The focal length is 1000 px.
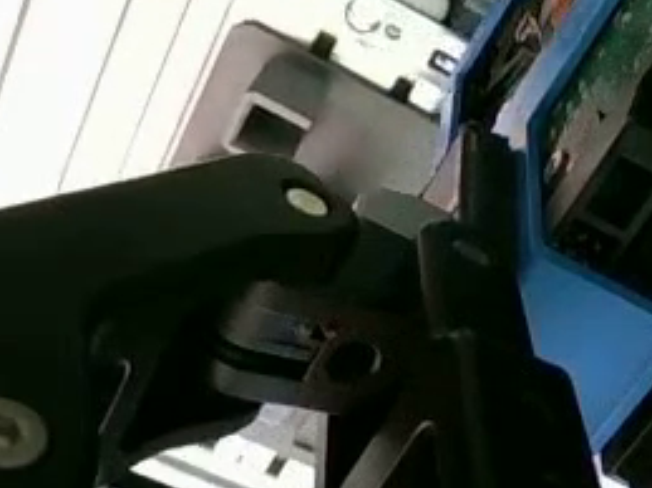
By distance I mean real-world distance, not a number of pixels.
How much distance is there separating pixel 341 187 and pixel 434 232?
0.36 meters

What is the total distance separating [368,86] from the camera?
45.4 centimetres

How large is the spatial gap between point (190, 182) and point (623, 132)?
0.06m

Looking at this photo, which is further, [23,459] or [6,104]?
[6,104]

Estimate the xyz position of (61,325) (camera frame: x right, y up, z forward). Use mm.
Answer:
(-20, -7, 82)

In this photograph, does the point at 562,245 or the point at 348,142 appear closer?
the point at 562,245

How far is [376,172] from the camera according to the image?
472 mm

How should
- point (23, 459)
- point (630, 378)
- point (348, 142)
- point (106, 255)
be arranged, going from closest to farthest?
point (23, 459)
point (106, 255)
point (630, 378)
point (348, 142)

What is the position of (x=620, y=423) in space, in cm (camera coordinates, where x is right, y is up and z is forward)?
(4.1, -2.5, 13.4)

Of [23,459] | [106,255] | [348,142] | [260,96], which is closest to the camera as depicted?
[23,459]

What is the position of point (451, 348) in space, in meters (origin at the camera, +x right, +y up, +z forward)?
(0.012, -0.010, 0.093)

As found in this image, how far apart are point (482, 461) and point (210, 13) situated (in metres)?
0.40

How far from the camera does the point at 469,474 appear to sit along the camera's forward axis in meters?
0.08

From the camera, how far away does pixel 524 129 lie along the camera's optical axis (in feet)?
0.51

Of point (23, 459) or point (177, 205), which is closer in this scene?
point (23, 459)

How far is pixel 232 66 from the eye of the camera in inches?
18.10

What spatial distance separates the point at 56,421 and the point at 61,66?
16.73 inches

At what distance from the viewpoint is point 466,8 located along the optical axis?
0.902ft

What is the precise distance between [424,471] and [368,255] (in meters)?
0.03

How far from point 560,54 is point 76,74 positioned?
0.36 meters

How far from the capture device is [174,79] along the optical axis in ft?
1.55

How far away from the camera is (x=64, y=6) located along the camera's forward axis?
0.46 m

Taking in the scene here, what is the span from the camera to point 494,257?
0.12 metres
